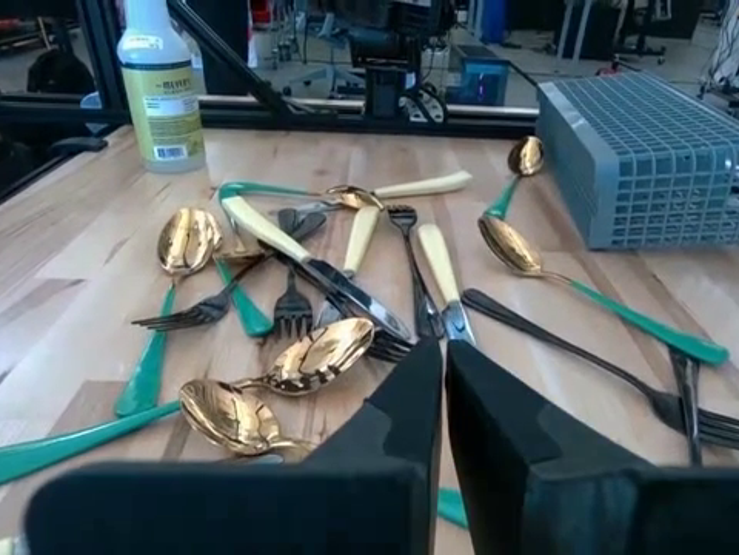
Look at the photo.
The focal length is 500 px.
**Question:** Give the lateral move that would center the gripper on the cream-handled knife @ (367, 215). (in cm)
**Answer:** left 4.0

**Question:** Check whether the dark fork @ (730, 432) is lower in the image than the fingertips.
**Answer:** yes

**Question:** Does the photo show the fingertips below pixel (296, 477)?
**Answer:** no

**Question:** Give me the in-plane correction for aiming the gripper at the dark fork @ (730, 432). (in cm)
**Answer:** right 17.1 / down 12.1

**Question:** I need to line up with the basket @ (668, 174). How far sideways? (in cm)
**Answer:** right 20.4

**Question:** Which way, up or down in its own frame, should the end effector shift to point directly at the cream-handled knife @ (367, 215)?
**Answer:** down

